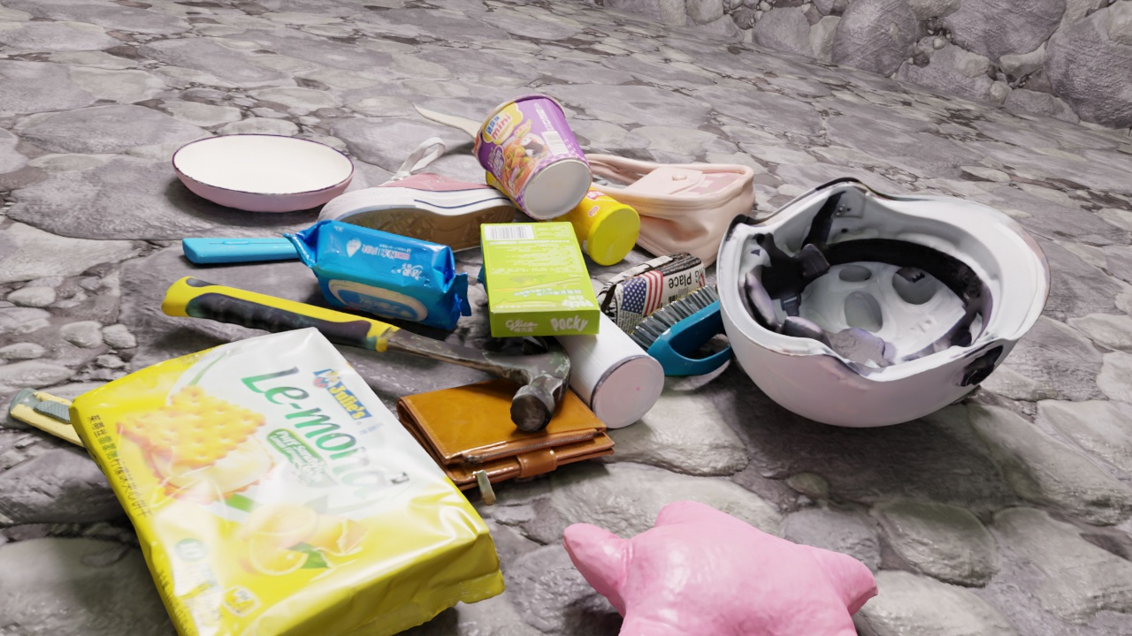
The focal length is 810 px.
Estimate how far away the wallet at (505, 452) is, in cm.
58.9
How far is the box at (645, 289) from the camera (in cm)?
79.0
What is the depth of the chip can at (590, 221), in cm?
95.5
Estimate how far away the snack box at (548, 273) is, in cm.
67.9
